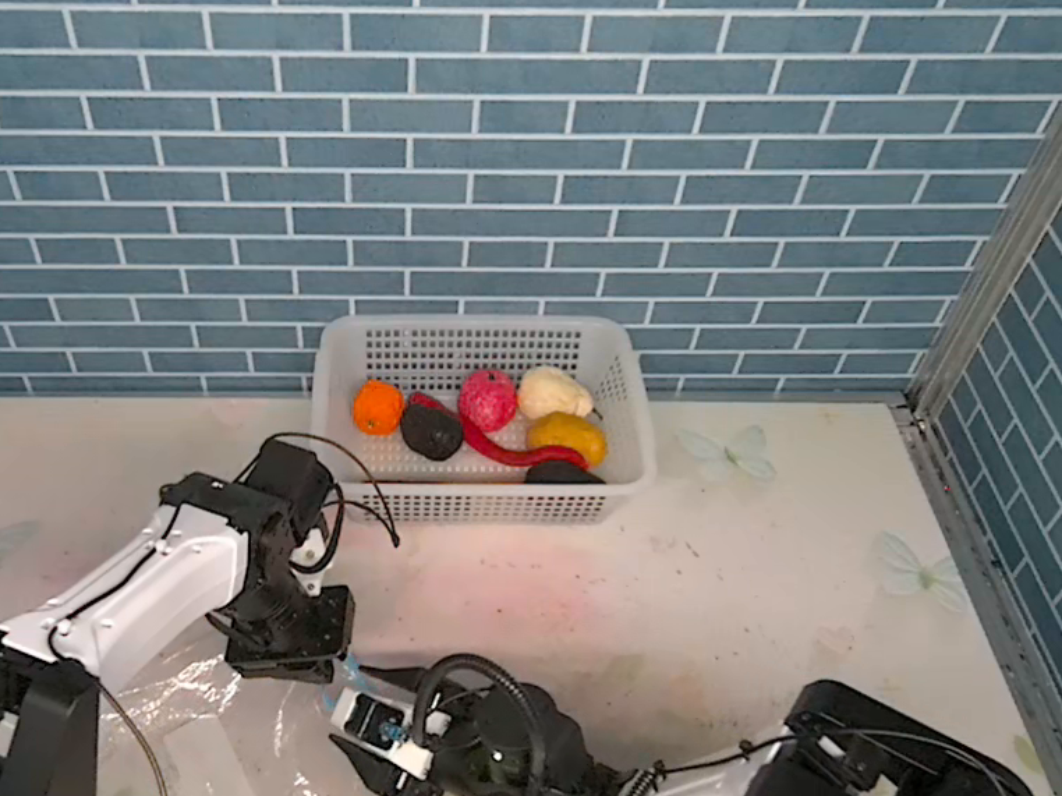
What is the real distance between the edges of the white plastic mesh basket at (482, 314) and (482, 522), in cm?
24.2
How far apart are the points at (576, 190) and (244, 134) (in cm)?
33.8
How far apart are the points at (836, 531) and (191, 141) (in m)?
0.796
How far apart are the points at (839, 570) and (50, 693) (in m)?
0.870
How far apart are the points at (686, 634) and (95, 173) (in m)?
0.758
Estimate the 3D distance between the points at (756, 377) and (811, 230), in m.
0.218
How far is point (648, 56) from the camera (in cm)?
94.4
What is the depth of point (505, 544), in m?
1.092
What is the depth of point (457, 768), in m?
0.780
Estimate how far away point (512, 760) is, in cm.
70.1
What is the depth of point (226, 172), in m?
1.038
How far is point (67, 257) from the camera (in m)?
1.111
